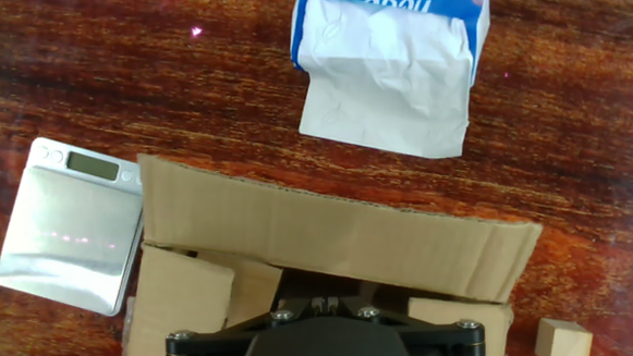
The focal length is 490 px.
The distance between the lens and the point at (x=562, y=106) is 41.1 centimeters.
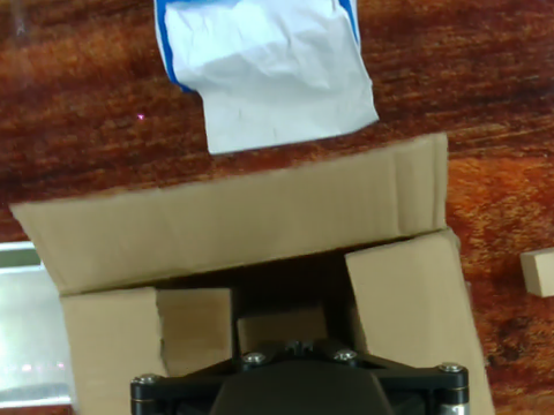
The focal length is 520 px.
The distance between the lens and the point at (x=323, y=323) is 34.6 centimeters.
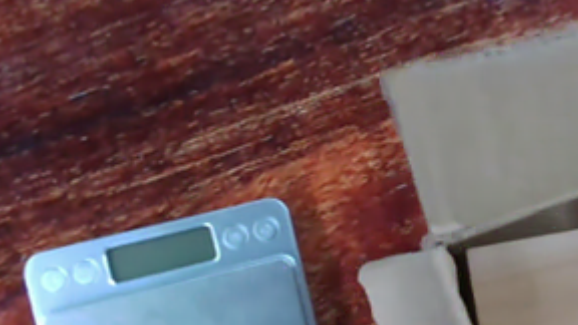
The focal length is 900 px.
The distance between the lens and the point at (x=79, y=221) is 38.7 centimeters.
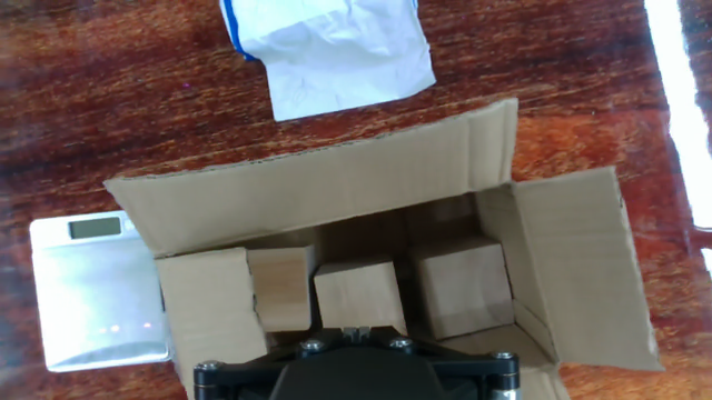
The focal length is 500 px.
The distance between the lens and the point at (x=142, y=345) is 41.1 centimeters.
